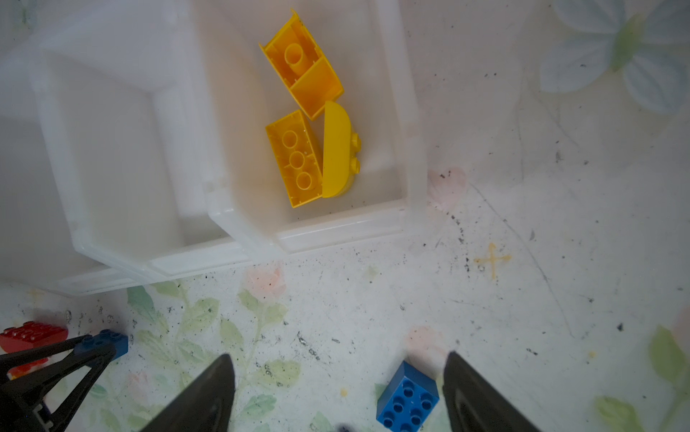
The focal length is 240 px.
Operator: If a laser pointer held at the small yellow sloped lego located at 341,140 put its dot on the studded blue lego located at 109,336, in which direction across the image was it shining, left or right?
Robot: left
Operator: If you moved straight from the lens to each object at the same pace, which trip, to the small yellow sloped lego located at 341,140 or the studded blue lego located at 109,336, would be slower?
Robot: the studded blue lego
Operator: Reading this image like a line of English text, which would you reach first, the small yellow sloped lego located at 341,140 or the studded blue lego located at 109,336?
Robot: the studded blue lego
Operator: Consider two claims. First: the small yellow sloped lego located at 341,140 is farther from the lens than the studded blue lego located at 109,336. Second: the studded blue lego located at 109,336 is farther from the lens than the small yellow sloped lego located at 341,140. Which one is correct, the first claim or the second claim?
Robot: the second claim
